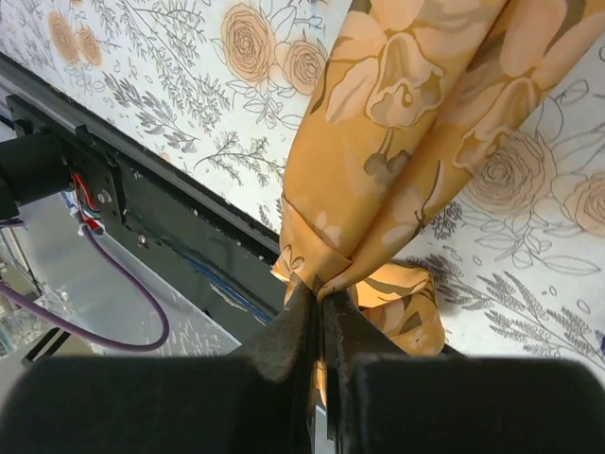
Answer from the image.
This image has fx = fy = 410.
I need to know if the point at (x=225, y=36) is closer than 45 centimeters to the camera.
Yes.

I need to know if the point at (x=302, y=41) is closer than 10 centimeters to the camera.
No.

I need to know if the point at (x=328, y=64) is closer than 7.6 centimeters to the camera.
No.

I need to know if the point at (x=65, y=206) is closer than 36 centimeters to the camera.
No.

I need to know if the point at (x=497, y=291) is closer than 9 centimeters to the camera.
No.

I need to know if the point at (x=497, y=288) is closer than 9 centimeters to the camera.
No.

